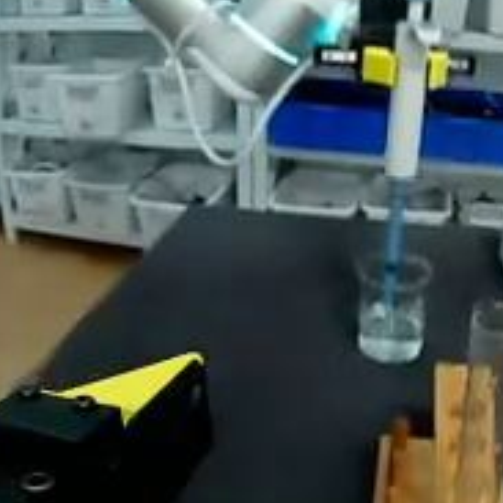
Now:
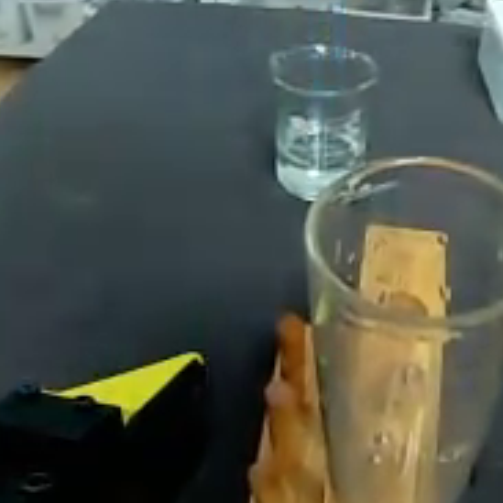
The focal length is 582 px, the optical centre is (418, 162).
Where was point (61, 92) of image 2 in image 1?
[172, 279]
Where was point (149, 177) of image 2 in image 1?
[261, 347]
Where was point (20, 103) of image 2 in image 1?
[138, 285]
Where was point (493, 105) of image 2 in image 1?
out of view
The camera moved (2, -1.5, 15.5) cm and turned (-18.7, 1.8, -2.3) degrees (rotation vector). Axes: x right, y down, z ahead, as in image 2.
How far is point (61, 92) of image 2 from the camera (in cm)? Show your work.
Same point in image 1: (172, 279)
Lens distortion: too large to triangulate
Depth ≈ 43.6 cm
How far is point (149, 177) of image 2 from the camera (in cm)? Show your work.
Same point in image 1: (261, 347)
Lens distortion: too large to triangulate
Depth ≈ 36.6 cm
